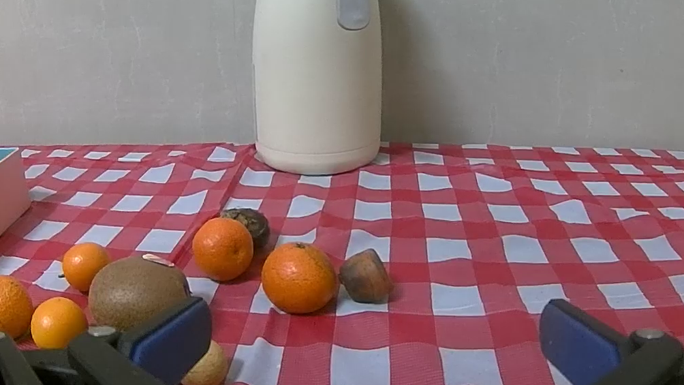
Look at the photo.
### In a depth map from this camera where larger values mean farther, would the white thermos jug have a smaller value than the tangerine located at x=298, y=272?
no

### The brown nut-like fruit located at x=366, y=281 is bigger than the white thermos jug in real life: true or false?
false

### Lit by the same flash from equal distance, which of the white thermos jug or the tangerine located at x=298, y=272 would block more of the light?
the white thermos jug

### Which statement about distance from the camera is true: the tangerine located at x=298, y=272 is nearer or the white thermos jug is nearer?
the tangerine is nearer

